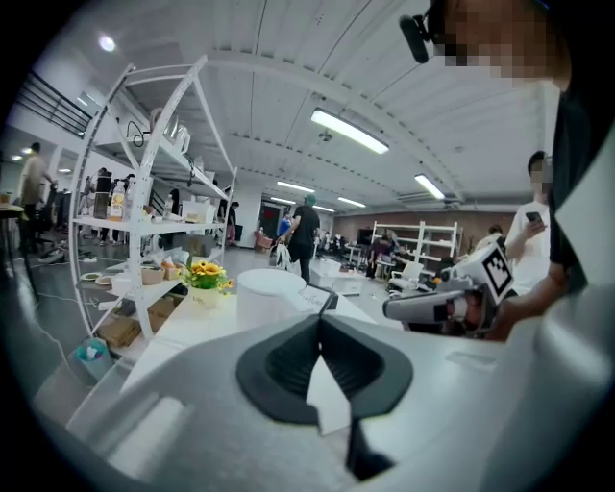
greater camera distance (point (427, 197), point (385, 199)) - point (385, 199)
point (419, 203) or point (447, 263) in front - point (447, 263)
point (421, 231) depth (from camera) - 3.4 meters
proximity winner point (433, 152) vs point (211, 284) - point (211, 284)
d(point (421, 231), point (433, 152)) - 2.2 meters
